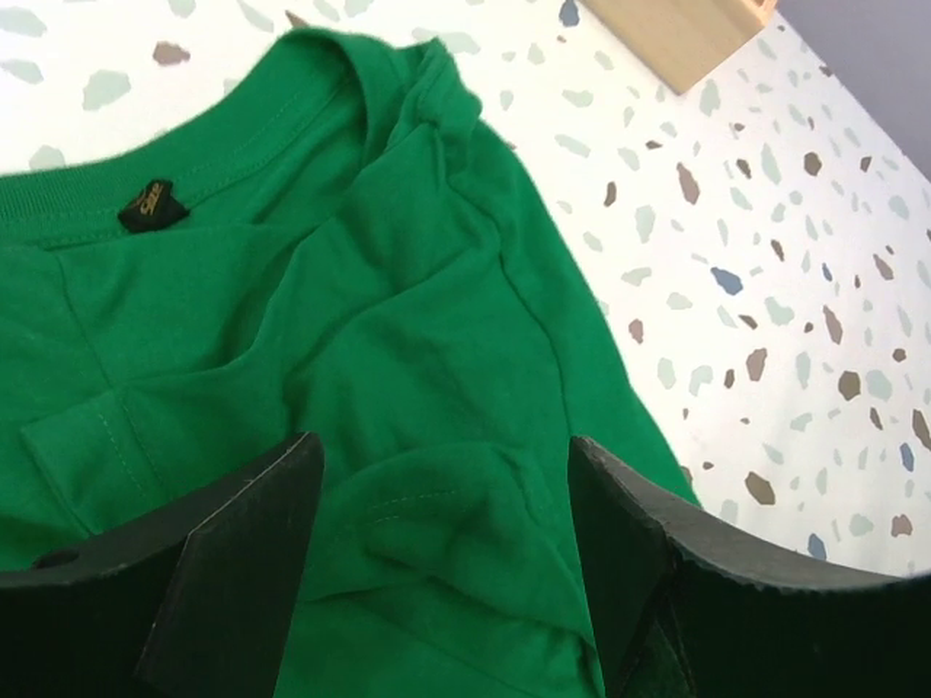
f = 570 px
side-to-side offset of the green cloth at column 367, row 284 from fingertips 27 mm to the left or so.
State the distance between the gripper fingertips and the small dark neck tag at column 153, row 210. About 112 mm straight-line.
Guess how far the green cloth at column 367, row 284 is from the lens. Maybe 188 mm.
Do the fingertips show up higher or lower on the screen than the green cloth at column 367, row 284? In the picture, the fingertips appear lower than the green cloth at column 367, row 284.
